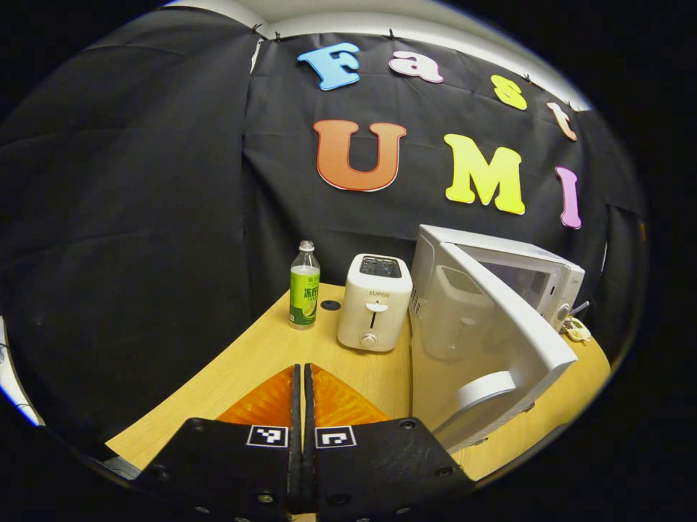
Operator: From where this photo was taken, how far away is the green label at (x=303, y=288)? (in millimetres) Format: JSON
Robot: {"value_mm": 428}
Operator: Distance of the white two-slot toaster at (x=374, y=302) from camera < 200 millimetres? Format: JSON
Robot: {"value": false}
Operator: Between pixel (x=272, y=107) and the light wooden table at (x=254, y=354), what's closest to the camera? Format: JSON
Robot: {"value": "light wooden table at (x=254, y=354)"}
